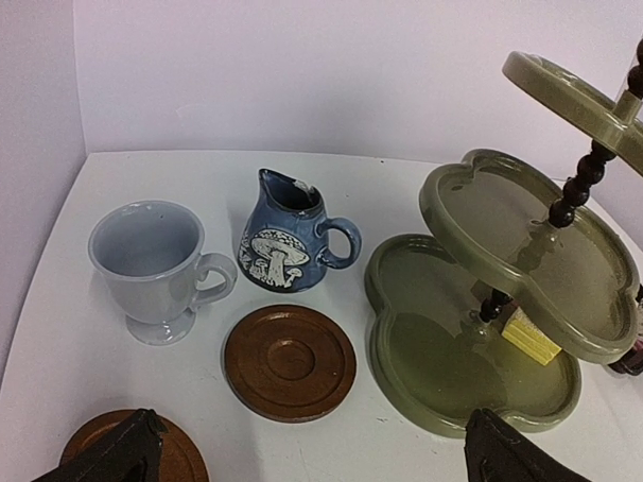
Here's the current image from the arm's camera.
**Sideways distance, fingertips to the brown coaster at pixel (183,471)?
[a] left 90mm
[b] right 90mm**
[a]

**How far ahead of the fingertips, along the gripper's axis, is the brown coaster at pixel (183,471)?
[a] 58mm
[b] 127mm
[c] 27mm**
[a]

